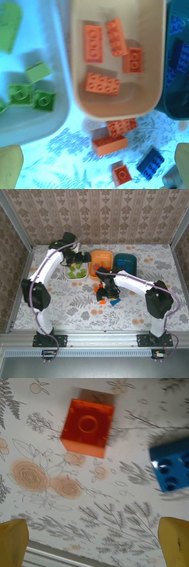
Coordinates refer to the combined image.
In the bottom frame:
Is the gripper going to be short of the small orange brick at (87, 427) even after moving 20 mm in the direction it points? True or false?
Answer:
True
